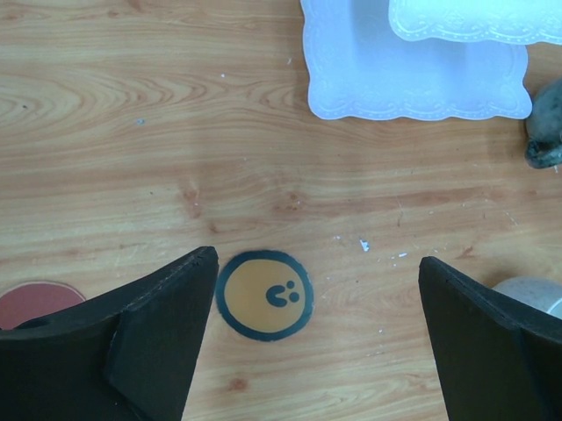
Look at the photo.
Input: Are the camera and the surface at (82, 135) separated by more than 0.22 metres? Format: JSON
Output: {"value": true}
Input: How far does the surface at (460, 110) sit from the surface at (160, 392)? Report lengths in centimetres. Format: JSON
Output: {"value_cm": 37.5}
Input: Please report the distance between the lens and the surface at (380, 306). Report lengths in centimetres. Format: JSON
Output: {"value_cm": 36.7}
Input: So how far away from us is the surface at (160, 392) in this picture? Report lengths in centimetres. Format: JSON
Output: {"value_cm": 10.2}
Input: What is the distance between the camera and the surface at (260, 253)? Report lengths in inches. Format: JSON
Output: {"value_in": 13.8}
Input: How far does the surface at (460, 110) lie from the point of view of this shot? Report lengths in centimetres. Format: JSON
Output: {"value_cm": 37.0}
